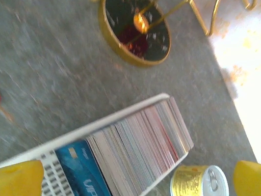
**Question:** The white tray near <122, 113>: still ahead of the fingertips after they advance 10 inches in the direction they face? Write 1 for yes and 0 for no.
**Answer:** 0

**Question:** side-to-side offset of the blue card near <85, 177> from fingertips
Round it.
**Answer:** Left: 2 inches.

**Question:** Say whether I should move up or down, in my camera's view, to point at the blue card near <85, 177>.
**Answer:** Down.

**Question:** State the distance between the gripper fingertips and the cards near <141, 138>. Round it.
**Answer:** 6 inches.

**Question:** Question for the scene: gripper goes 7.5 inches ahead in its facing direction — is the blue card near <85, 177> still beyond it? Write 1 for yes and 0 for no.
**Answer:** 0

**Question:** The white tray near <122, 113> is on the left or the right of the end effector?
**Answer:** Left.

